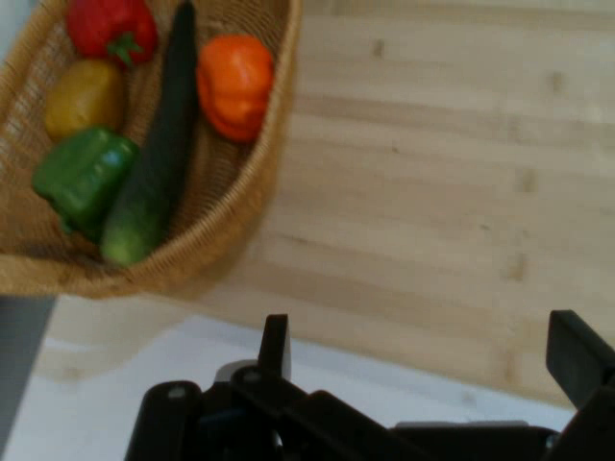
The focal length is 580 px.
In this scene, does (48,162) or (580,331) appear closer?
(580,331)

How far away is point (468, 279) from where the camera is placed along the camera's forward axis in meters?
0.41

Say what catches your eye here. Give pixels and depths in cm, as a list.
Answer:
- cutting board (432,192): 45.1 cm
- basket (232,231): 42.7 cm

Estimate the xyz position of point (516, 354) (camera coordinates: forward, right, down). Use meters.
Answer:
(0.386, 0.138, 0.083)

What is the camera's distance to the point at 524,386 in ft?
1.24

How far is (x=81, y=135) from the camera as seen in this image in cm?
46.0

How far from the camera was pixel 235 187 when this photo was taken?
0.39 m

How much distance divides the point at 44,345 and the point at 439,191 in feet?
1.12

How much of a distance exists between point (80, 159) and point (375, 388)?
0.909 ft

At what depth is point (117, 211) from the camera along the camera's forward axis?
37.7 cm

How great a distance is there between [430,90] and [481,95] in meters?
0.04

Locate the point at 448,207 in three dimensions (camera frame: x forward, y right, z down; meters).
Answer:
(0.442, 0.107, -0.017)

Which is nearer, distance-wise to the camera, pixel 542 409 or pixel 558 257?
pixel 542 409

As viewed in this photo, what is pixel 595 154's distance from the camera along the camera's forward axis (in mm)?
434

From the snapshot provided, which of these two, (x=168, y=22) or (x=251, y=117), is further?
(x=168, y=22)

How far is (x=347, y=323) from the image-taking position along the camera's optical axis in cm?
42.2

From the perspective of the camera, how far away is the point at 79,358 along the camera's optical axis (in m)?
0.47

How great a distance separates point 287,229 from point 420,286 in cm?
11.5
